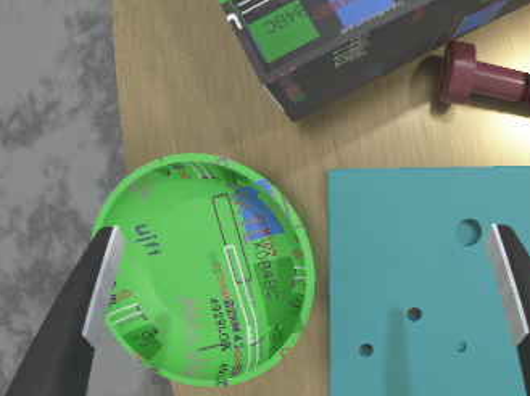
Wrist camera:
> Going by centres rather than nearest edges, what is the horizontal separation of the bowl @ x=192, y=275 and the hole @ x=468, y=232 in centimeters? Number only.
13.0
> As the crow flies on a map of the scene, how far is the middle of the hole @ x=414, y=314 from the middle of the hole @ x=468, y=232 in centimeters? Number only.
4.8
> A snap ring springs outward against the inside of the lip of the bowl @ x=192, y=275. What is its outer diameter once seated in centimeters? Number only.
10.4
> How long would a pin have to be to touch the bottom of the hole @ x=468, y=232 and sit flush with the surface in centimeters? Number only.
0.7
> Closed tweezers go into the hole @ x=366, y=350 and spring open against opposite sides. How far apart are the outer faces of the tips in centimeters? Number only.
0.7
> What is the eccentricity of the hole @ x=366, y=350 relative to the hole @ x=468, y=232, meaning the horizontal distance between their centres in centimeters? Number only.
7.7
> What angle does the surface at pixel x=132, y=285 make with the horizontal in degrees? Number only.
45
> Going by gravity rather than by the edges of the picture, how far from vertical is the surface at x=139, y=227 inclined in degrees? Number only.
48
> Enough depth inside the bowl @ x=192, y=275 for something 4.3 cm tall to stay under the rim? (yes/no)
No.
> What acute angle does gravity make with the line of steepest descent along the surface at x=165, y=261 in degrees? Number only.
90
